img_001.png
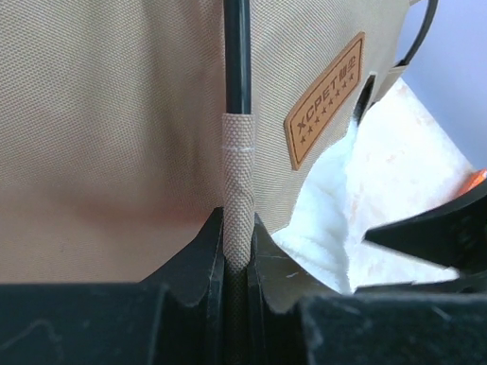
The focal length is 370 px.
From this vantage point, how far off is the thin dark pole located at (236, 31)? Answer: The camera is 99 mm from the thin dark pole located at (236, 31).
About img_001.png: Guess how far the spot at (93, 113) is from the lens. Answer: Estimated at 121 mm.
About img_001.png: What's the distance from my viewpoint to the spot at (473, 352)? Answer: I'd estimate 31 mm.
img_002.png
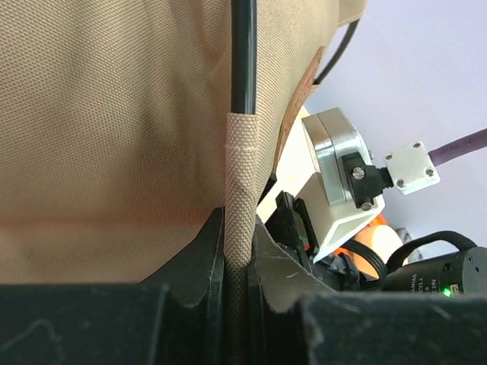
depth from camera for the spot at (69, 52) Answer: It's 112 mm away.
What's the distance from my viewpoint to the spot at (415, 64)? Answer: That's 629 mm.
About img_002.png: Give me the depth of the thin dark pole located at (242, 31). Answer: 98 mm or so.
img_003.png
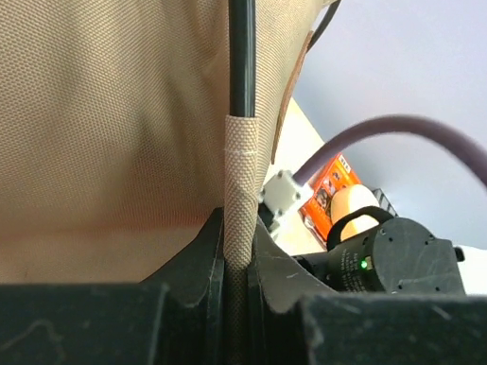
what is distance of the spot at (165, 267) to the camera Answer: Estimated at 89 mm.
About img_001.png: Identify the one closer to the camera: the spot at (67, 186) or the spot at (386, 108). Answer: That's the spot at (67, 186).
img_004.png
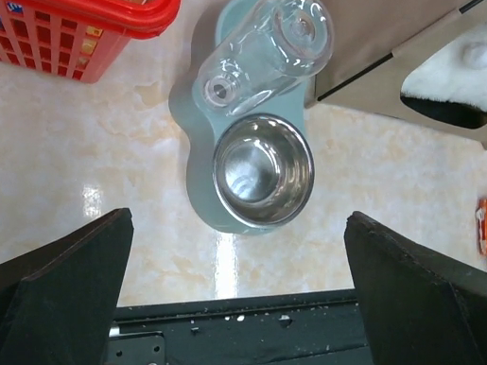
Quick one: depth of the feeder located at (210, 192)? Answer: 411 mm, roughly.
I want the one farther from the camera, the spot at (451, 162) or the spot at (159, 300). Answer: The spot at (451, 162) lies farther out.
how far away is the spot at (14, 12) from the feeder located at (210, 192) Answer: Around 245 mm, point to point.
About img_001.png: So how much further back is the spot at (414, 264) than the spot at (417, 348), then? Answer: The spot at (414, 264) sits 491 mm further back.
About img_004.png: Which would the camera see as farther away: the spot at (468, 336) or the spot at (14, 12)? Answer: Probably the spot at (14, 12).
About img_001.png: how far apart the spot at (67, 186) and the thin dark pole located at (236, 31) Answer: I'd say 86 mm.
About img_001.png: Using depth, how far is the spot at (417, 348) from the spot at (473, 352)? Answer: Roughly 5 mm in a straight line.
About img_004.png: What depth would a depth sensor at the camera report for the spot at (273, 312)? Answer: Roughly 484 mm from the viewpoint.
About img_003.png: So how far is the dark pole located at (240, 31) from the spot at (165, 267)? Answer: Around 63 mm.
